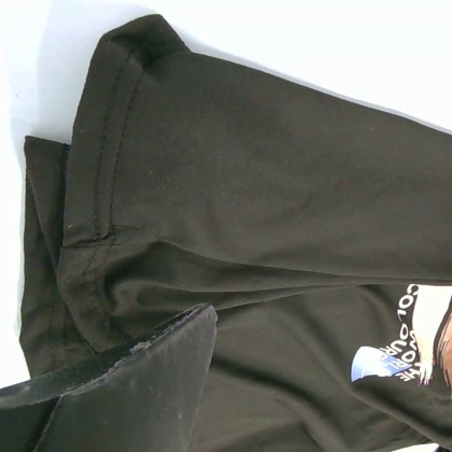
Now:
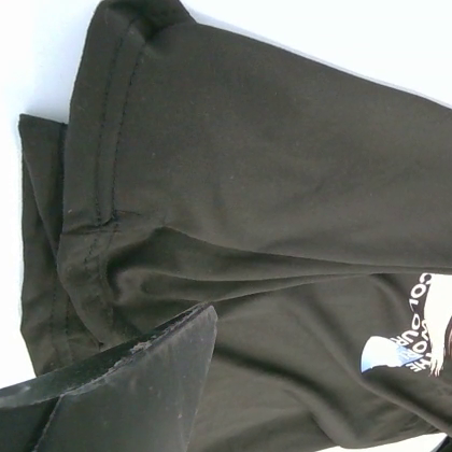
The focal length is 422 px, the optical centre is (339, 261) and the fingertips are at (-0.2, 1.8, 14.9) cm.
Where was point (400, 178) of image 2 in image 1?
[385, 193]
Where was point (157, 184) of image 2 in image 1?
[153, 200]
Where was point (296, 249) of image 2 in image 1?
[286, 261]
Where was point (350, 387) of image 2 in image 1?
[341, 397]
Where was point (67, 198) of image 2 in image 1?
[67, 214]
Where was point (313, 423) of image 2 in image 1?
[305, 433]
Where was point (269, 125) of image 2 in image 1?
[259, 145]
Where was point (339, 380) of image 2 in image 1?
[330, 389]
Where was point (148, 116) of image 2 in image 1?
[146, 138]
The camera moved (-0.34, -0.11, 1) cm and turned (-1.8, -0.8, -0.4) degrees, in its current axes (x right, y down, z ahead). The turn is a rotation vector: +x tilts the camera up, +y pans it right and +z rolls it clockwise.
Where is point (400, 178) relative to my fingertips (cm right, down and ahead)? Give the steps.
Same point in image 1: (385, 193)
Lens distortion: small
With the camera's turn undone = (385, 193) rotated by (1.8, 0.8, 0.4) degrees = (392, 180)
Shift in x = 392 - 400 = -8 px, too small to triangulate
Estimated depth: about 21.9 cm
Right of the camera = (x - centre x) * depth / focal length = (400 - 339) * 21.9 / 422 = 3.2 cm
Down from the camera = (y - centre y) * depth / focal length = (178 - 261) * 21.9 / 422 = -4.3 cm
Offset = (right, down, depth) - fingertips = (3.2, -4.3, 21.9) - (-0.2, 1.8, 14.9) = (3.4, -6.1, 7.0) cm
Is that point where the fingertips would close? no
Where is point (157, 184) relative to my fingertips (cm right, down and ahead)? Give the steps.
Same point in image 1: (153, 200)
Lens distortion: small
With the camera's turn undone = (153, 200) rotated by (1.8, 0.8, 0.4) degrees = (160, 186)
Shift in x = 160 - 157 = 3 px, too small to triangulate
Estimated depth: about 16.6 cm
Right of the camera = (x - centre x) * depth / focal length = (157 - 339) * 16.6 / 422 = -7.2 cm
Down from the camera = (y - centre y) * depth / focal length = (184 - 261) * 16.6 / 422 = -3.0 cm
Offset = (right, down, depth) - fingertips = (-7.2, -3.0, 16.6) - (-0.2, 1.8, 14.9) = (-7.0, -4.8, 1.7) cm
Is that point where the fingertips would close? no
